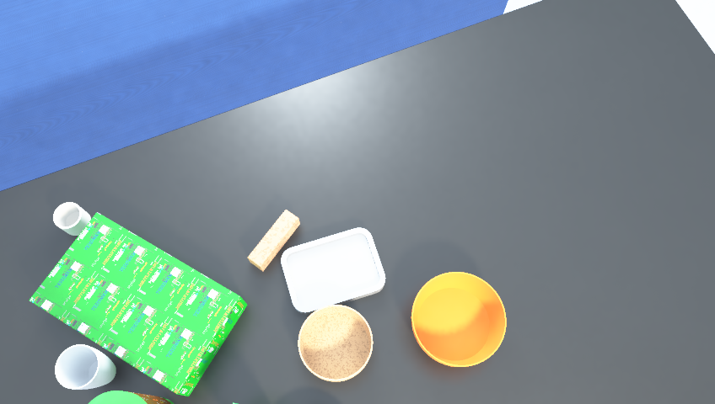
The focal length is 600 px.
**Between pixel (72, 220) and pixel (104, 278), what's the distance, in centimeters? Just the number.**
12.7

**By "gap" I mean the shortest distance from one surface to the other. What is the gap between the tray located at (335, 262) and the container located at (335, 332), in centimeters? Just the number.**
0.5

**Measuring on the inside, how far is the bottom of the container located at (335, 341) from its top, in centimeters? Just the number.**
3.8

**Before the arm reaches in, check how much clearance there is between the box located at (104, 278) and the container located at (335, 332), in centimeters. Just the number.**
8.0

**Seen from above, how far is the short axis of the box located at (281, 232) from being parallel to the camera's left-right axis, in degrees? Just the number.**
33

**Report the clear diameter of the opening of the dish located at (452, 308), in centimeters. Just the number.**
10.9

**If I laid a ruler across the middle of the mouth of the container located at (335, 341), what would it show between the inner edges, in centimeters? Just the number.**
8.4

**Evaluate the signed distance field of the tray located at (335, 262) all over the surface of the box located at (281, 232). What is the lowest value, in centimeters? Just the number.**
1.0

